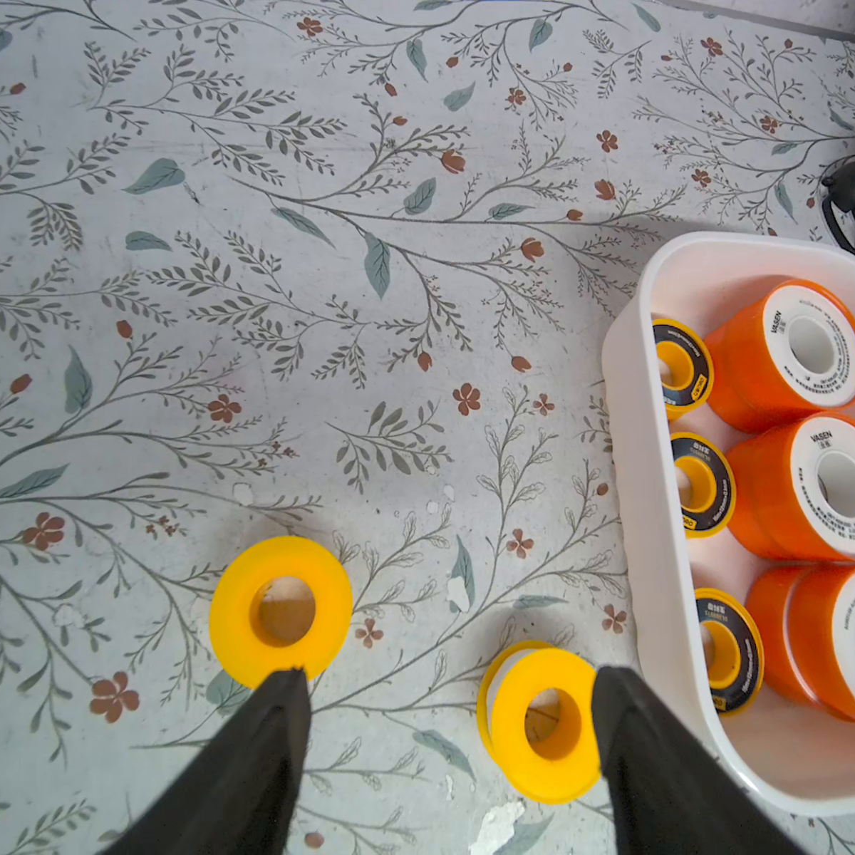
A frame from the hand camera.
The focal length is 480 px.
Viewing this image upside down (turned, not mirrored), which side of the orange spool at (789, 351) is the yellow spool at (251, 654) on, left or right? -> Right.
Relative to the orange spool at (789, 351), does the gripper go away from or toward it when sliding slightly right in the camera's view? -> Toward.
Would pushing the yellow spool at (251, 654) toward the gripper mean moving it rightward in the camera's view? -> Yes.
